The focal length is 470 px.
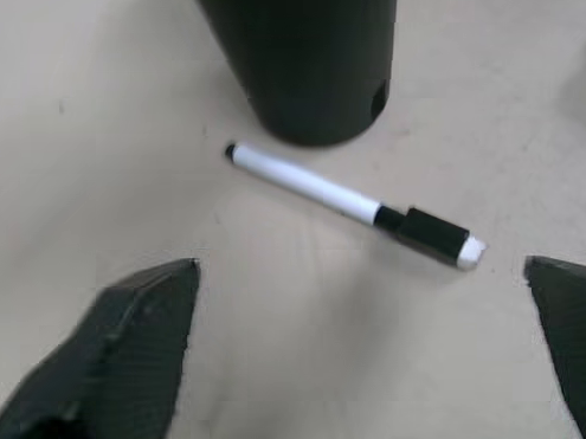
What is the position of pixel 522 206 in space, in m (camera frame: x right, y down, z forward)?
(0.088, -0.005, 0.173)

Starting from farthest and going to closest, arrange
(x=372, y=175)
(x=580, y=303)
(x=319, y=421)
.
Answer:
(x=372, y=175)
(x=319, y=421)
(x=580, y=303)

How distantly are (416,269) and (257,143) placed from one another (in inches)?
3.47

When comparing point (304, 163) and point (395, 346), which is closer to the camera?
point (395, 346)

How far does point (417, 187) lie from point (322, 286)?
0.181 feet

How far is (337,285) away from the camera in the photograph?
0.570 ft

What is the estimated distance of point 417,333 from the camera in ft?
0.527

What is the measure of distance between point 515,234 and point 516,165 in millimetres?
30

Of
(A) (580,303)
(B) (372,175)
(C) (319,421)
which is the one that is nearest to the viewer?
(A) (580,303)

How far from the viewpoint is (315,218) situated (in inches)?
7.38

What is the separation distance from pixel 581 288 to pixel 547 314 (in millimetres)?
16

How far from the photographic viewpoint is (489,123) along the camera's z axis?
190 mm

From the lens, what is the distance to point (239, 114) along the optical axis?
0.216 metres

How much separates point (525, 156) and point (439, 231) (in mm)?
54

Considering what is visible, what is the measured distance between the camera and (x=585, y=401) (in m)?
0.075

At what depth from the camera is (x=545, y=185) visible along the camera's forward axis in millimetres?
175

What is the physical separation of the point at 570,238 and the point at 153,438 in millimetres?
157

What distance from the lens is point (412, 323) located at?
0.533 feet

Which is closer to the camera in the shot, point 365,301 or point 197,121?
point 365,301

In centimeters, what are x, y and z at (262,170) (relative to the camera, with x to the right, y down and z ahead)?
(-1.3, -2.0, 19.7)

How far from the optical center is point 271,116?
0.619ft

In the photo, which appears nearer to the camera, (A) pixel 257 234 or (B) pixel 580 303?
(B) pixel 580 303

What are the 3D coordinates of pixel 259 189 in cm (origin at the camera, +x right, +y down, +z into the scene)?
(-1.4, -1.2, 19.8)
